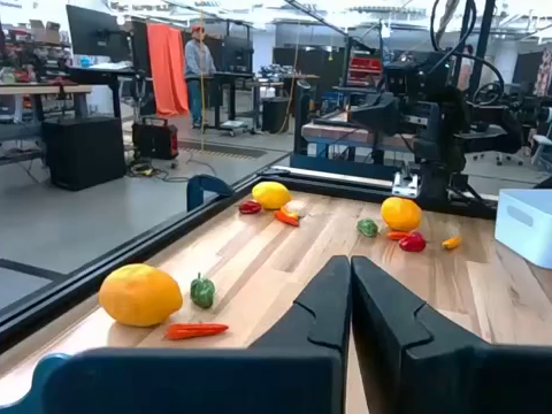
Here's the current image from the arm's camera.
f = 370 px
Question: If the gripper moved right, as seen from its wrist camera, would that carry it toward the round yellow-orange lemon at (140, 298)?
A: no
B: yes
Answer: A

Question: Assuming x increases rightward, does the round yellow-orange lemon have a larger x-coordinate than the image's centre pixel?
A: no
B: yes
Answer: A

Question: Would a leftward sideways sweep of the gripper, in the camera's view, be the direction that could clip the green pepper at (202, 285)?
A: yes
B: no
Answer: A

